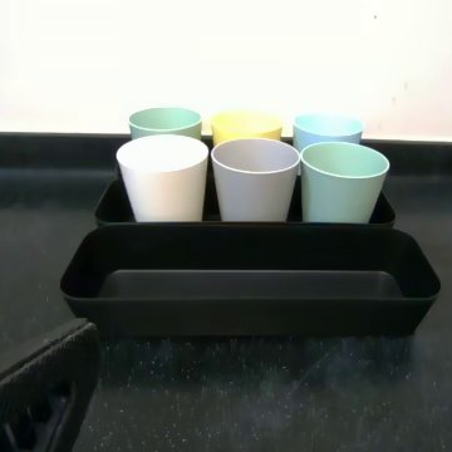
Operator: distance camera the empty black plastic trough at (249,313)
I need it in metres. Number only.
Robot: 0.27
